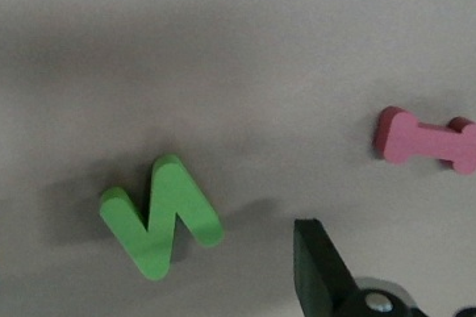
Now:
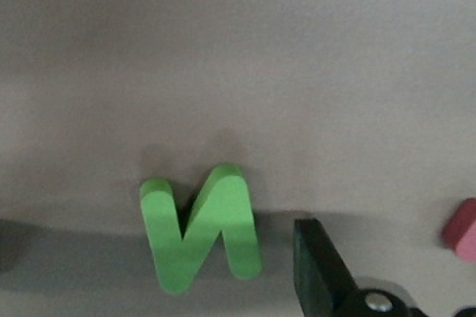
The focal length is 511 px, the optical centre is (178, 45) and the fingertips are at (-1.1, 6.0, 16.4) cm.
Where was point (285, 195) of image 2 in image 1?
[222, 162]
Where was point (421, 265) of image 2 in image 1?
[363, 183]
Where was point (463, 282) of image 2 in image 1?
[406, 184]
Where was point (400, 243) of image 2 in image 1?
[338, 170]
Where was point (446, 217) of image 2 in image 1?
[371, 132]
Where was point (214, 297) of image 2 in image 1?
[194, 268]
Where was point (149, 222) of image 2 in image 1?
[114, 225]
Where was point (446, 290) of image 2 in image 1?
[393, 197]
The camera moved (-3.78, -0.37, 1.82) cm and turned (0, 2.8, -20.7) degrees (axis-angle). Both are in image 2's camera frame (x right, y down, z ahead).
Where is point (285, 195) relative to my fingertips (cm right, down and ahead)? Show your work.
Match in image 1: (222, 162)
Lens distortion: small
Corrected for the turn = (222, 162) rotated by (0, -2.8, 20.7) degrees = (153, 165)
Parallax in x = 153 - 285 = -132 px
Pixels from centre = 153 - 178 = -25 px
Depth = (focal length * move right - pixels from centre * move ahead) / parallax = (511 * (-3.78) - (-25) * 1.82) / (-132) = (-1931.58 - (-45.5)) / (-132) = -1886.08 / (-132) = 14.3 cm
Right of the camera = (x - centre x) * depth / focal length = (285 - 178) * 14.3 / 511 = 3.0 cm
Down from the camera = (y - centre y) * depth / focal length = (195 - 45) * 14.3 / 511 = 4.2 cm
From the fingertips = (right, down, depth) - fingertips = (3.0, 4.2, 14.3) - (-1.1, 6.0, 16.4) = (4.1, -1.8, -2.1) cm
Between the fingers? no
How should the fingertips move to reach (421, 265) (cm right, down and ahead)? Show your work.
Match in image 1: (363, 183)
Lens distortion: small
Corrected for the turn = (363, 183) rotated by (0, -2.8, 20.7) degrees = (276, 232)
Parallax in x = 276 - 421 = -145 px
Pixels from centre = 276 - 178 = 98 px
Depth = (focal length * move right - pixels from centre * move ahead) / parallax = (511 * (-3.78) - 98 * 1.82) / (-145) = (-1931.58 - 178.36) / (-145) = -2109.94 / (-145) = 14.6 cm
Right of the camera = (x - centre x) * depth / focal length = (421 - 178) * 14.6 / 511 = 6.9 cm
Down from the camera = (y - centre y) * depth / focal length = (265 - 45) * 14.6 / 511 = 6.3 cm
From the fingertips = (right, down, depth) - fingertips = (6.9, 6.3, 14.6) - (-1.1, 6.0, 16.4) = (8.0, 0.3, -1.8) cm
Between the fingers? no
